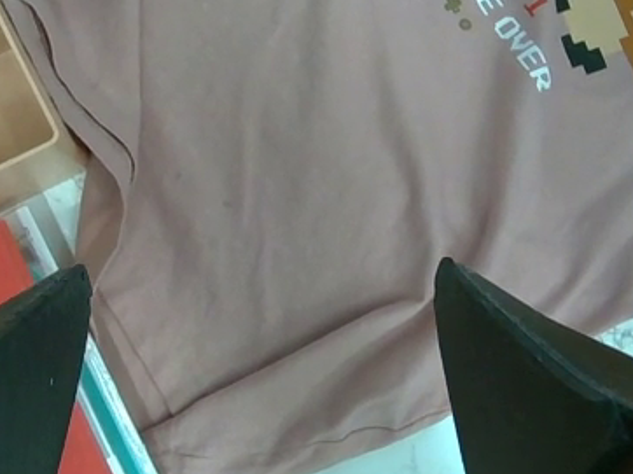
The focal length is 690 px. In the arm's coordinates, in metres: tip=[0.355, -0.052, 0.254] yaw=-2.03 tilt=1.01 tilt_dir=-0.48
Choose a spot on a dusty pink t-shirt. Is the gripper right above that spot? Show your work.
Dusty pink t-shirt: at (359, 27)
Where the gripper would land: (251, 282)
Offset right in the image ≈ 0.064 m
Offset up in the image ≈ 0.150 m
Image right, in the arm's axes = (cos(yaw), sin(yaw)) = (cos(-2.03), sin(-2.03)) = (-0.443, -0.896)
Image up, in the arm's axes = (-sin(yaw), cos(yaw)) = (0.896, -0.443)
Move = offset right × image right + offset up × image up = 0.064 × (-0.443, -0.896) + 0.150 × (0.896, -0.443) = (0.106, -0.124) m
Target = tip + move = (0.355, -0.052) + (0.106, -0.124) = (0.461, -0.176) m
Distance to move = √(0.106² + (-0.124)²) = 0.163 m
Lined up (within 0.02 m)? 0.163 ≥ 0.02, so no
